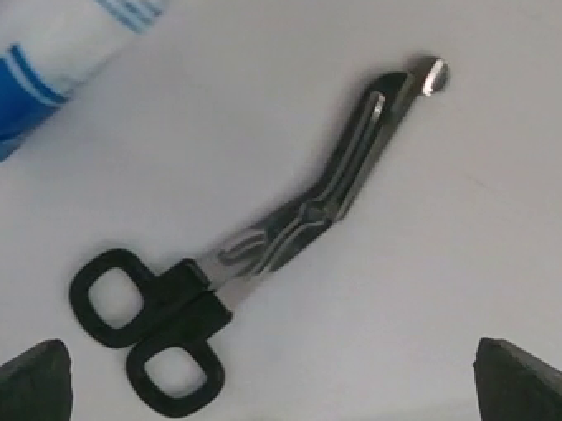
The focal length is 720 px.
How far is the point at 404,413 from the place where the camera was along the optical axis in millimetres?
226

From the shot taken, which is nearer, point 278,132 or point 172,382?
point 278,132

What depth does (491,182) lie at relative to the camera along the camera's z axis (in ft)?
0.674

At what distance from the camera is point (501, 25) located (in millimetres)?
197

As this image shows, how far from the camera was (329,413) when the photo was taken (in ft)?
0.761

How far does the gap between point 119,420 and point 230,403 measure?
0.143 feet

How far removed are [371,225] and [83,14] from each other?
0.100 meters

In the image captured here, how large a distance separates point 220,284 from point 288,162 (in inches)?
1.80

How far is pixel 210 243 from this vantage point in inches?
9.03

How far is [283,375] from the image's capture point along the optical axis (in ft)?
0.765

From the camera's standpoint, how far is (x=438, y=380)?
0.221 m

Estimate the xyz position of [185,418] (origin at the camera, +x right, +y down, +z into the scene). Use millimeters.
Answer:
(-33, 73, 245)

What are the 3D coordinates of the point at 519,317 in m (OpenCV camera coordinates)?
(0.071, 0.032, 0.211)

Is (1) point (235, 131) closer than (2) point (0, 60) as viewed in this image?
No

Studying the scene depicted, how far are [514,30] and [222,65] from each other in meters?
0.083

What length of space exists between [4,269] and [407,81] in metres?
0.151

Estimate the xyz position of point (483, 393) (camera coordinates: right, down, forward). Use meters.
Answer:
(0.041, 0.038, 0.143)

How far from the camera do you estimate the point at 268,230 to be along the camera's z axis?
0.731 feet

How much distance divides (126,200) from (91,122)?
0.087 ft

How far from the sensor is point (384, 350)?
0.731 ft

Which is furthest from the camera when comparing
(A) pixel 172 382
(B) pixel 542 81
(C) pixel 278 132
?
(A) pixel 172 382

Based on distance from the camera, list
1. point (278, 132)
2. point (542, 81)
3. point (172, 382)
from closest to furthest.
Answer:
point (542, 81) → point (278, 132) → point (172, 382)
